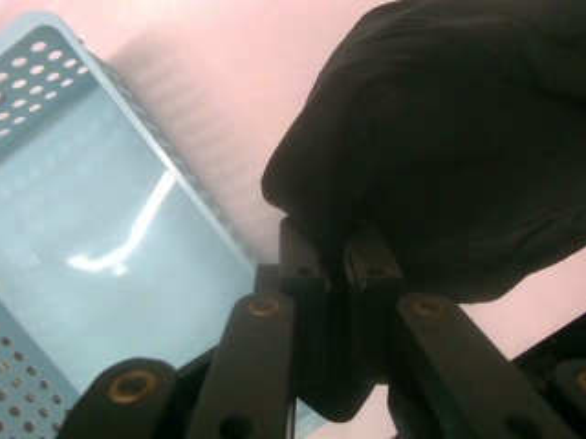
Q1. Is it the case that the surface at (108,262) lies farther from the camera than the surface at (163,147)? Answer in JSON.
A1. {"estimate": true}

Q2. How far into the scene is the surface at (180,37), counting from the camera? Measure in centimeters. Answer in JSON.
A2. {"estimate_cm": 29.6}

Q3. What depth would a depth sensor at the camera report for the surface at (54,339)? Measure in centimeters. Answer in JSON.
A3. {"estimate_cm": 31.8}

